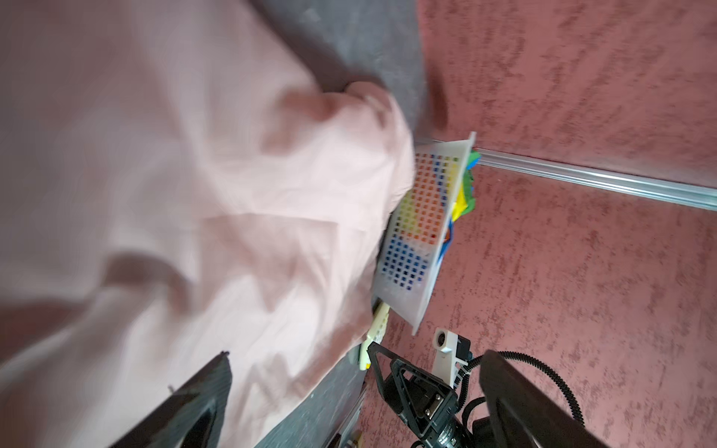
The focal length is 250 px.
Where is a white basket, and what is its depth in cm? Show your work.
Location: (409, 262)
Endpoints: (396, 311), (442, 142)
Apparent span = √((442 - 396)² + (311 - 142)²) = 175 px
Actual span ≈ 29.5 cm
Distance = focal length · actual span / apparent span = 250 · 29.5 / 175 = 42.1 cm
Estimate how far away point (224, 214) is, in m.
0.13
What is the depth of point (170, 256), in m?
0.12
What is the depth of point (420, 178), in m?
0.46
